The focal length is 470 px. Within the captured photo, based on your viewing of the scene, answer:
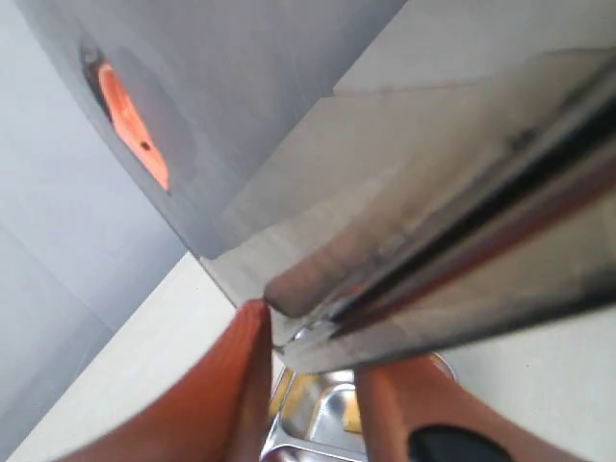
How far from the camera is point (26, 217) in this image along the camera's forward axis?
545 millimetres

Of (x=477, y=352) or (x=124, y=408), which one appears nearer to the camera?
(x=477, y=352)

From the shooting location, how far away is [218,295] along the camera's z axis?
0.62 meters

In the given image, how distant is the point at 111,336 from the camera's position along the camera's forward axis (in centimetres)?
66.0

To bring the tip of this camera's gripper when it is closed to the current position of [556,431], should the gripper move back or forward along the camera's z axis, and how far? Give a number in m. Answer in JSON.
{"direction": "forward", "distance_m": 0.239}

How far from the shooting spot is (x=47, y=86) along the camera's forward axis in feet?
1.79

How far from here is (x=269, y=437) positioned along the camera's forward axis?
386mm

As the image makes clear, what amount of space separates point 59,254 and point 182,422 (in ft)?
1.93

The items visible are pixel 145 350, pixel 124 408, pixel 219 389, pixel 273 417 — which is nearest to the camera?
pixel 219 389

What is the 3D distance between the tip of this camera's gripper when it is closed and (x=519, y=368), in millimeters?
352

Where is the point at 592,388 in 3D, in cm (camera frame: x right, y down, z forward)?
(22.3, 14.0, 37.3)

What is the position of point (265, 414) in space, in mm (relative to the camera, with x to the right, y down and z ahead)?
(-9, 46, 106)

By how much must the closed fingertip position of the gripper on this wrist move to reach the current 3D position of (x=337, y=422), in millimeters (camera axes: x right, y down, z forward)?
(26, 158, 306)

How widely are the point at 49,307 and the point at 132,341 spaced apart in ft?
0.35

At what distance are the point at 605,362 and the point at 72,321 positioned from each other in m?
0.58

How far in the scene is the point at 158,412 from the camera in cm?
7.0

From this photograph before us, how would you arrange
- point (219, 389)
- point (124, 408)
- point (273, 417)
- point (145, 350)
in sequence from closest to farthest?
point (219, 389)
point (273, 417)
point (124, 408)
point (145, 350)

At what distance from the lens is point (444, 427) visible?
0.07m

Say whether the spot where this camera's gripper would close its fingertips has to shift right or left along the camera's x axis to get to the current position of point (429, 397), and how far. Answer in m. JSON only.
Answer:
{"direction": "right", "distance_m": 0.018}

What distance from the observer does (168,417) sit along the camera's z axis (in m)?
0.07

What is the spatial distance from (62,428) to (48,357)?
0.09m

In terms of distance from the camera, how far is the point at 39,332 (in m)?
0.58

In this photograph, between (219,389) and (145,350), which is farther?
(145,350)

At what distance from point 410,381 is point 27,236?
22.78 inches

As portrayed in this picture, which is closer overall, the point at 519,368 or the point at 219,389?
the point at 219,389

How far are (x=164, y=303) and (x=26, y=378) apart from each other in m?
0.18

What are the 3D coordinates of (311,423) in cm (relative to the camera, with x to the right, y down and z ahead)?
(0.4, 19.2, 42.7)
